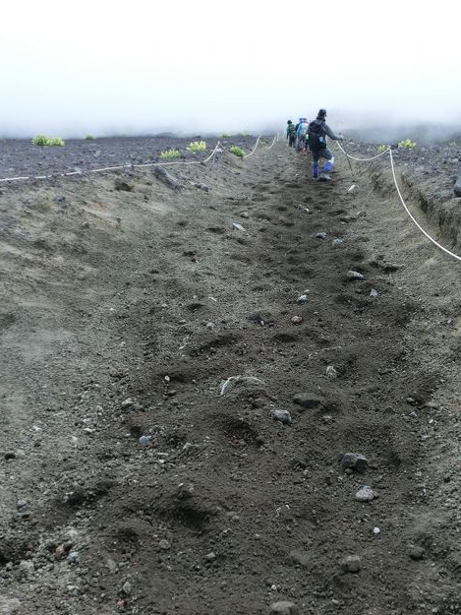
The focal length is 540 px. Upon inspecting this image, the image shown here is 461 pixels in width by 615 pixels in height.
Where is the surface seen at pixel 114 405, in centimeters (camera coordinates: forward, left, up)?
(484, 104, -89)

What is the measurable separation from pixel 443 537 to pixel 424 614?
1.86 feet

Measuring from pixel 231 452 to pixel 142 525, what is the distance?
0.93 metres

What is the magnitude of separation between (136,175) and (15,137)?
56.8 feet

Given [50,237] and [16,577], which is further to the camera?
[50,237]

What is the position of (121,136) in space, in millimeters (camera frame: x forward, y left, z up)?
(29420, 5732, 8987)

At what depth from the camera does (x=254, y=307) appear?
6.75m

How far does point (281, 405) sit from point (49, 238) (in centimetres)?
469

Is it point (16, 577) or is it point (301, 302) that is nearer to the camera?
point (16, 577)

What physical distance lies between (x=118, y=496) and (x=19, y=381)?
1830 millimetres

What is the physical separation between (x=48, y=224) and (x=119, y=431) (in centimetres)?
456

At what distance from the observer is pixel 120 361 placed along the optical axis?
5.56 metres

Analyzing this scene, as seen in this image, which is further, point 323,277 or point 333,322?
point 323,277

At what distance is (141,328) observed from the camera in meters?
6.28

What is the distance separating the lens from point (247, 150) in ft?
77.6

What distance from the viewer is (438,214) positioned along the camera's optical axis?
8.35 meters

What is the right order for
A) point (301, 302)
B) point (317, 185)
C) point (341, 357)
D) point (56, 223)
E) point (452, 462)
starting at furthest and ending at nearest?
point (317, 185), point (56, 223), point (301, 302), point (341, 357), point (452, 462)

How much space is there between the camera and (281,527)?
3378 millimetres

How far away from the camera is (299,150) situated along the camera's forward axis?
25545mm

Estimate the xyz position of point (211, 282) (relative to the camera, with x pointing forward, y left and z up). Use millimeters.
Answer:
(7483, 253, 332)

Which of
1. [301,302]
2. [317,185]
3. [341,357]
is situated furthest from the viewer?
[317,185]

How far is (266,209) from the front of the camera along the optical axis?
38.5 feet

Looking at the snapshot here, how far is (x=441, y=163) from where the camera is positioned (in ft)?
39.2
